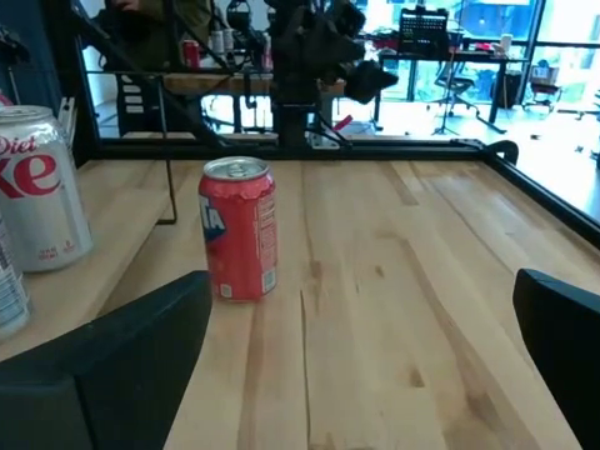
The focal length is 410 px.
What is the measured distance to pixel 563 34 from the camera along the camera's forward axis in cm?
347.2

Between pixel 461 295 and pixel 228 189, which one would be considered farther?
pixel 461 295

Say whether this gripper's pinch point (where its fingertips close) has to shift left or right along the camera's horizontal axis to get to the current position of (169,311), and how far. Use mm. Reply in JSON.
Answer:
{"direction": "left", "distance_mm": 45}

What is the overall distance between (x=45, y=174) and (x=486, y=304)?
0.394 m

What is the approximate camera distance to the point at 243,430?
26.7 centimetres

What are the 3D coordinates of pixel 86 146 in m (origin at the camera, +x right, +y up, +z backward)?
(-0.369, 0.136, -0.729)

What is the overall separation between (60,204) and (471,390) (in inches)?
13.71

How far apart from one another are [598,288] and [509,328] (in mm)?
135

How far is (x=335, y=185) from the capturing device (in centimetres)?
65.5

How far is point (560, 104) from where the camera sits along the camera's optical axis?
12.628 ft

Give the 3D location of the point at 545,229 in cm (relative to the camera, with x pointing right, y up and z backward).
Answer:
(33.0, -0.6, -51.8)

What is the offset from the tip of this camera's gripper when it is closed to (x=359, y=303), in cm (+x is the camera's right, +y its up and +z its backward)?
(3.9, -5.6, -27.6)

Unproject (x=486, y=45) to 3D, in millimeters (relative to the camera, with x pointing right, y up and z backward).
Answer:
(1688, 1618, -3516)

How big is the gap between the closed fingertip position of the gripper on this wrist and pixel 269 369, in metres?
0.229

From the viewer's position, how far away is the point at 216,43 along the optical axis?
203.0cm

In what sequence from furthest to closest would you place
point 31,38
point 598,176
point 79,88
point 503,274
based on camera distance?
point 598,176, point 79,88, point 31,38, point 503,274

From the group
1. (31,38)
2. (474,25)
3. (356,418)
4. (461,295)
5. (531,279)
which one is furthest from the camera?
(474,25)

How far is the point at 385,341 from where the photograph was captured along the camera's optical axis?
0.338 meters

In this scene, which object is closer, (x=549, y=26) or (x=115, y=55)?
(x=115, y=55)

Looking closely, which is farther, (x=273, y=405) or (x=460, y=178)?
(x=460, y=178)

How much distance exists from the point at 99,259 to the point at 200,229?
160 millimetres

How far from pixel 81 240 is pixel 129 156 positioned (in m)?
0.439

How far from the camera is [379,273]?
43.0cm

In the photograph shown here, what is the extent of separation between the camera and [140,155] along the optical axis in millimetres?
763

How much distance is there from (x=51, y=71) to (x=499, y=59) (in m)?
3.759

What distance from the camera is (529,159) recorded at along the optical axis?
3.673 meters

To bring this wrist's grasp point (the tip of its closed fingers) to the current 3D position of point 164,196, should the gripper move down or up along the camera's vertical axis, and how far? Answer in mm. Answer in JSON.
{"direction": "up", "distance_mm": 52}
